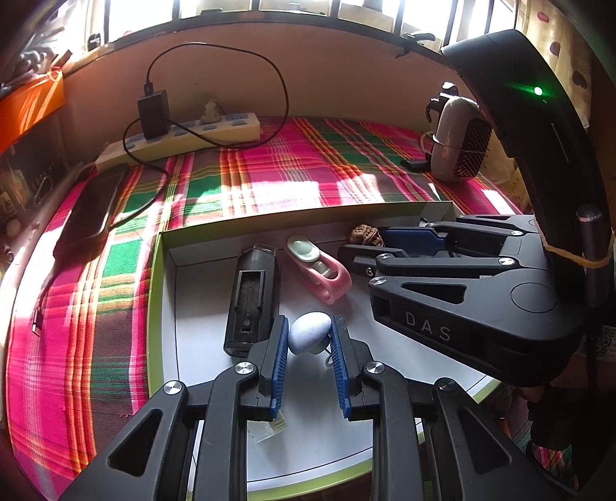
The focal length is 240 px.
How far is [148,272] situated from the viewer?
0.484ft

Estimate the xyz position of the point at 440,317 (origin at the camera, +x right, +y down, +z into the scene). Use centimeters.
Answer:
(4.1, 1.7, 6.4)

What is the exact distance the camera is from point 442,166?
0.887 ft

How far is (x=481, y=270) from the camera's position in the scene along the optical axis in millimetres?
76

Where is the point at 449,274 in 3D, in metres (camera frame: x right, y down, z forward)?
(0.058, 0.005, 0.084)

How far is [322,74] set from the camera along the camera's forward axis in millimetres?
340

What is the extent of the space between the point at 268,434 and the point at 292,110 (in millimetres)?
478

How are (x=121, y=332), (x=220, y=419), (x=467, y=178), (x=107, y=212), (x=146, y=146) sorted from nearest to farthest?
(x=220, y=419) < (x=121, y=332) < (x=107, y=212) < (x=146, y=146) < (x=467, y=178)

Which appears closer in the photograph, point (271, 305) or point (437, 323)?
point (437, 323)

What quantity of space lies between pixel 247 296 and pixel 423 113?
577 millimetres

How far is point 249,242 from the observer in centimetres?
15.7

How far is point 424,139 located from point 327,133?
0.790 feet

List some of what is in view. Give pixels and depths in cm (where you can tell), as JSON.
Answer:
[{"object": "clear plug", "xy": [268, 428]}, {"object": "walnut", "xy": [365, 235], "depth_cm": 15.6}, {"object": "black block", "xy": [254, 297], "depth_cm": 12.3}]

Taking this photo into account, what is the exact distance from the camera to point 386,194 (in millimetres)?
246

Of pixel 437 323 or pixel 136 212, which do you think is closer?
pixel 437 323

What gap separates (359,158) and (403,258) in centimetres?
23.8

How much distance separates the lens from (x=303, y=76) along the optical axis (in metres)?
0.337

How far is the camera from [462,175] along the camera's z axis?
0.276m
